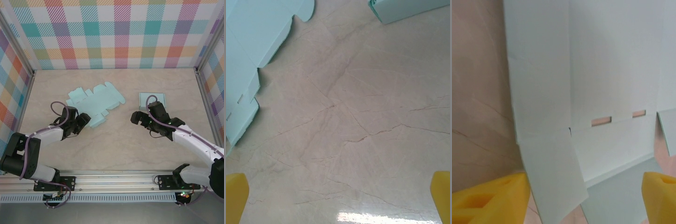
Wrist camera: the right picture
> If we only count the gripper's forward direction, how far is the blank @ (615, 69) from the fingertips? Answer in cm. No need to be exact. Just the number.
7
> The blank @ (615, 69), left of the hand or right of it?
right
